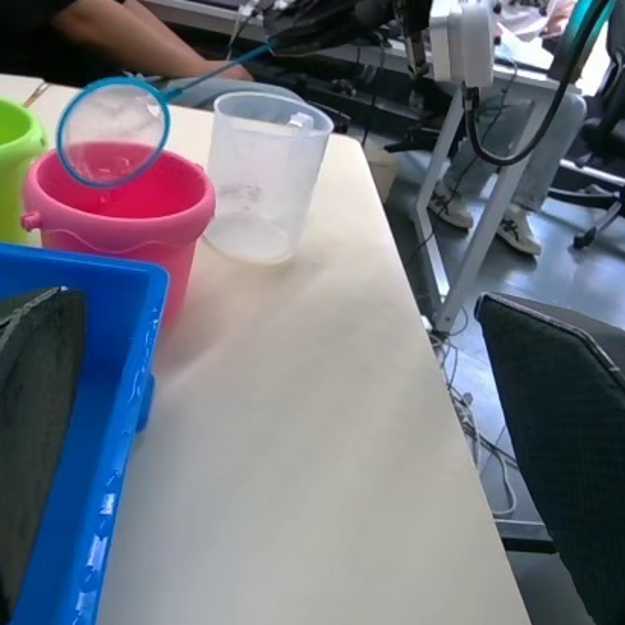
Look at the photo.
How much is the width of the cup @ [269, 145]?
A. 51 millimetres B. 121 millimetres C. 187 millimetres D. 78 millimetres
D. 78 millimetres
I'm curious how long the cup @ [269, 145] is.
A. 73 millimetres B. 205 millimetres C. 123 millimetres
C. 123 millimetres
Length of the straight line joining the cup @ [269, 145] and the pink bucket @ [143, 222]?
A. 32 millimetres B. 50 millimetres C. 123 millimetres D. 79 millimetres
C. 123 millimetres
